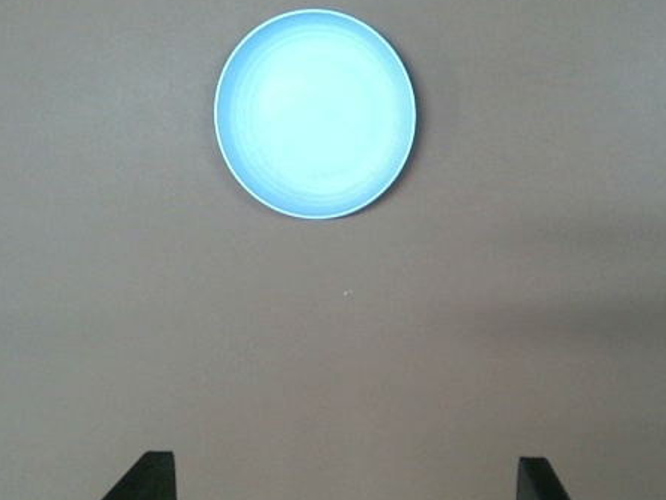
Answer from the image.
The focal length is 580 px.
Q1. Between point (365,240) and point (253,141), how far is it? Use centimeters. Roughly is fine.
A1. ~15 cm

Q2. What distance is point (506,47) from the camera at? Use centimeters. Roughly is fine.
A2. ~56 cm

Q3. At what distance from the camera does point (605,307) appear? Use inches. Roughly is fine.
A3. ~23 in

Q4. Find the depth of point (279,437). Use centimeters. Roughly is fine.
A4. ~66 cm

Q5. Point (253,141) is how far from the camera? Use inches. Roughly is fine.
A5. ~24 in

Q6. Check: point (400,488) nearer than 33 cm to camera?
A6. No

